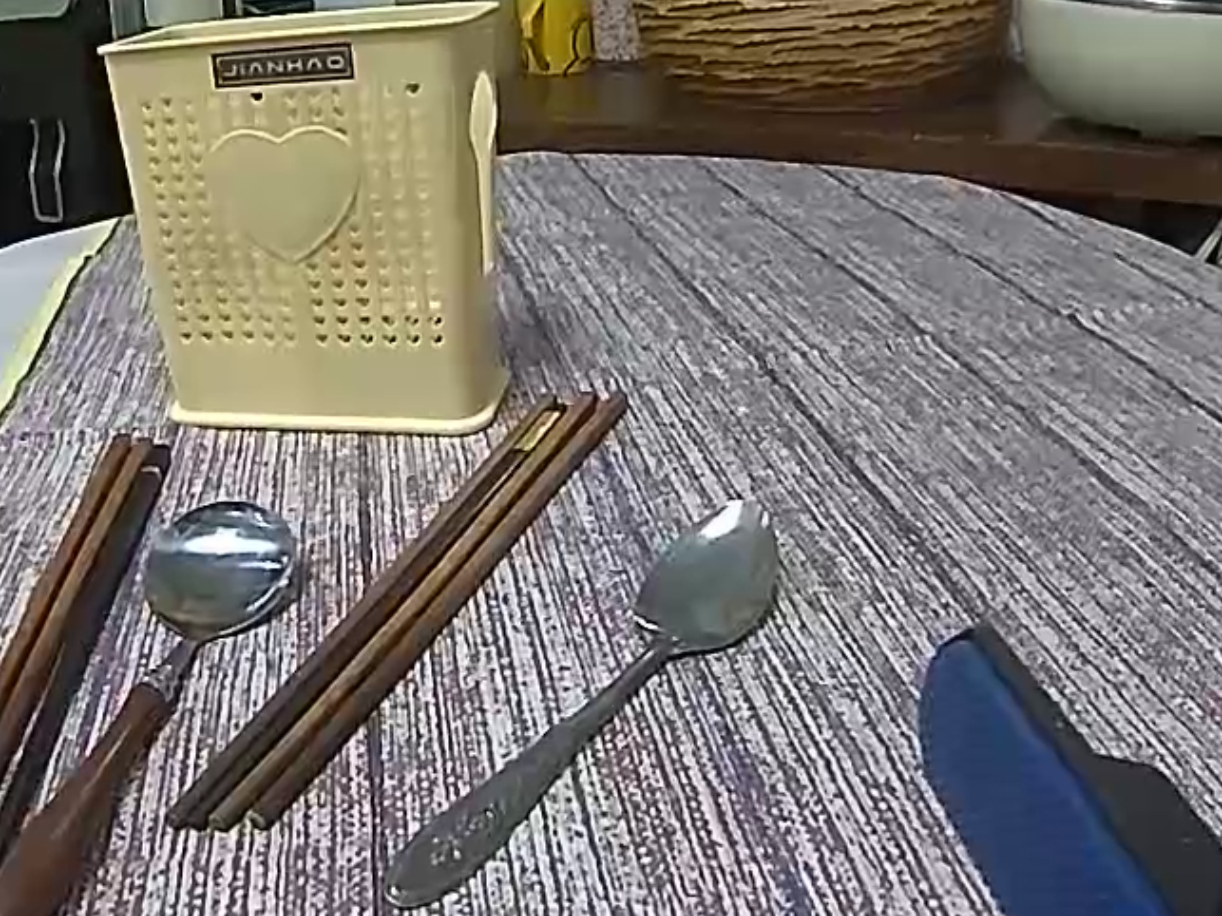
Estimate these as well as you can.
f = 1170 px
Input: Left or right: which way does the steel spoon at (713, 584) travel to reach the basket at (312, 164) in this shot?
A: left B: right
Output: A
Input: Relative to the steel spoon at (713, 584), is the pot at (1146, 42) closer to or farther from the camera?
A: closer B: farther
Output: B
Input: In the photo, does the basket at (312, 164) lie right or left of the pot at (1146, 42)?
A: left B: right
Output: A
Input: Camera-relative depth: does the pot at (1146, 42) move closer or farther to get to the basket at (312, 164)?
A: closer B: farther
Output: A
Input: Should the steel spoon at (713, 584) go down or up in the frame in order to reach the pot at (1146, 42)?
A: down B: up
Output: B
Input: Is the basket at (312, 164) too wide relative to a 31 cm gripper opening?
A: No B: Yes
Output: A
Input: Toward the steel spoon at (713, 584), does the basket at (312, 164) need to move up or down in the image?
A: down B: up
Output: A
